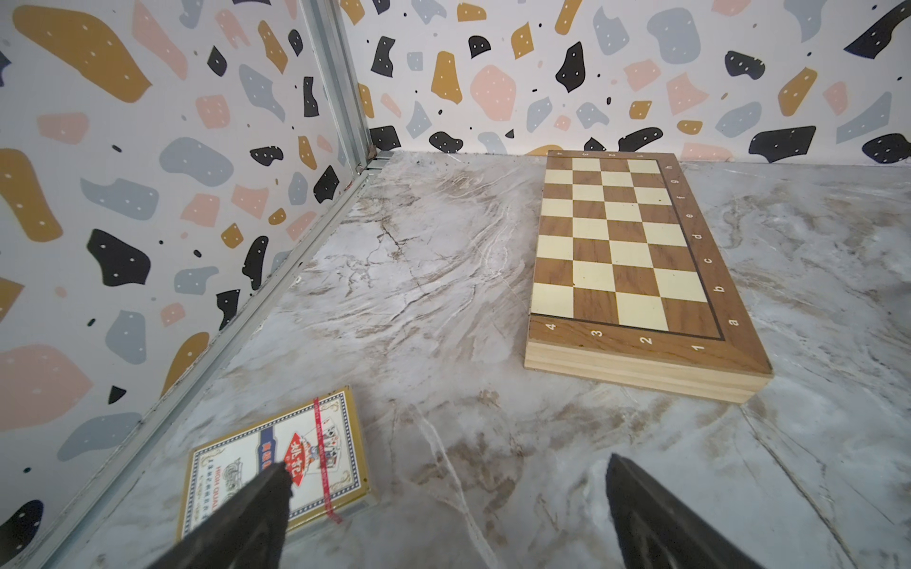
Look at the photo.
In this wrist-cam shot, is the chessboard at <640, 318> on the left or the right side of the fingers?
Right
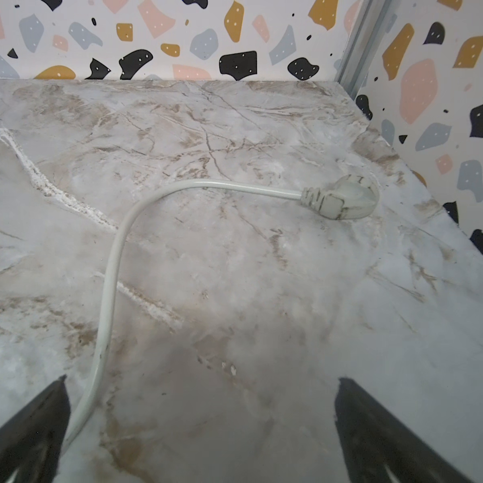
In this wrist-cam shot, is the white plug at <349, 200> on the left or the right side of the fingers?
Right
